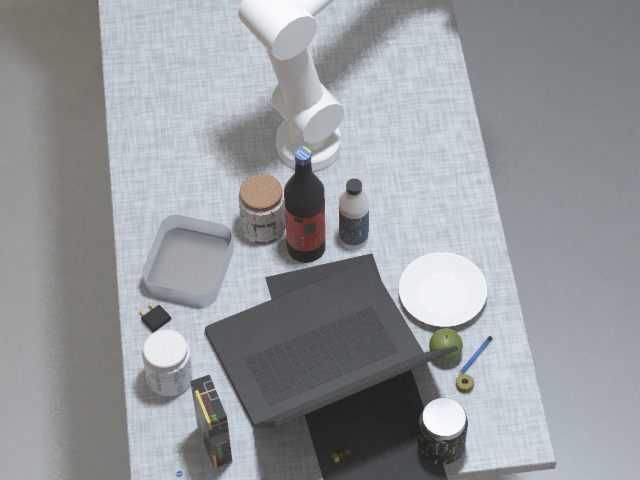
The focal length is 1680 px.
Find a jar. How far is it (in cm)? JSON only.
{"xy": [167, 363], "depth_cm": 302.0}
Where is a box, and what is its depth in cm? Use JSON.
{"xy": [211, 421], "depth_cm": 288.1}
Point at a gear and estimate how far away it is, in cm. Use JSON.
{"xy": [464, 380], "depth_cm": 310.7}
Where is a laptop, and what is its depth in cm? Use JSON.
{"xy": [316, 346], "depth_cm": 314.5}
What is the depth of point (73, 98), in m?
4.50
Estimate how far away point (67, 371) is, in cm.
402.2
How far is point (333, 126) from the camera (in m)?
3.33
